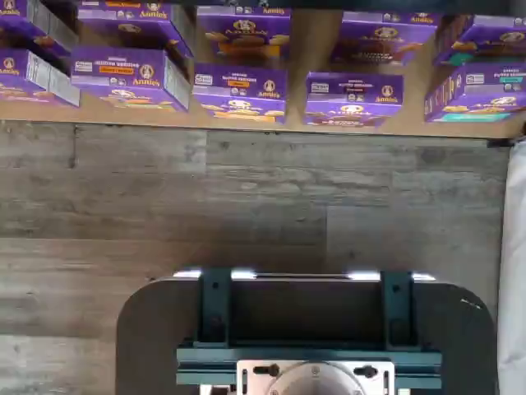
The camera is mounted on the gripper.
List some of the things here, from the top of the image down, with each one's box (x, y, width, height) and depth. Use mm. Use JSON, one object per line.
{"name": "purple snack box", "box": [78, 1, 117, 57], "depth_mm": 751}
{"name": "purple snack box", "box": [197, 6, 94, 52], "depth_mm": 792}
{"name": "purple snack box", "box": [332, 12, 109, 52], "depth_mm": 779}
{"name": "purple snack box", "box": [435, 15, 91, 51], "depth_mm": 771}
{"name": "purple snack box", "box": [72, 46, 119, 65], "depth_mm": 730}
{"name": "purple snack box", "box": [0, 49, 81, 58], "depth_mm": 733}
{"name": "purple snack box", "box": [192, 63, 95, 60], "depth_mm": 728}
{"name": "purple snack box", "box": [424, 63, 102, 59], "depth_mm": 723}
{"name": "purple snack box", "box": [304, 72, 100, 55], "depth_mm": 725}

